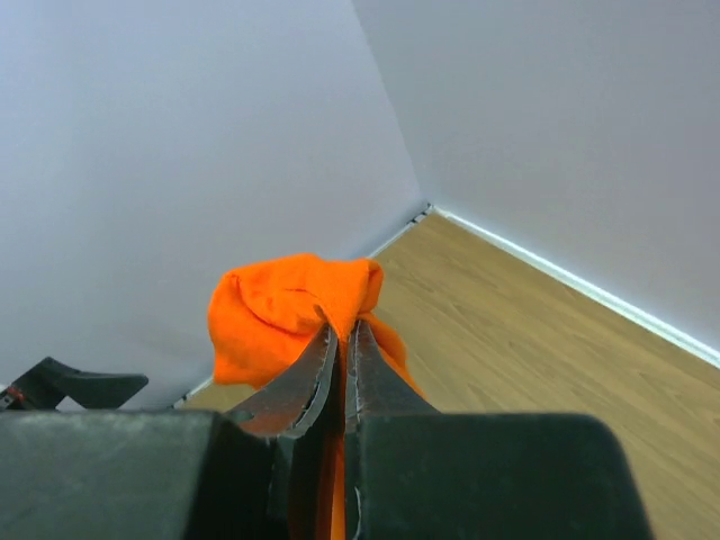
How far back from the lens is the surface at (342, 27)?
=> Roughly 746mm.
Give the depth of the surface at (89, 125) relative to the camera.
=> Roughly 615mm.
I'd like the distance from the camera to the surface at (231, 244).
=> Roughly 811mm.
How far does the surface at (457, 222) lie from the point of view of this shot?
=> Roughly 922mm.
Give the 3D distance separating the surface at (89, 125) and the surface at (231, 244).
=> Roughly 287mm.
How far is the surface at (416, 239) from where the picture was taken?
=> Roughly 934mm.
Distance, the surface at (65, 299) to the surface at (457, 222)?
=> Roughly 719mm.
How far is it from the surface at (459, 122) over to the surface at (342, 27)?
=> Roughly 257mm.
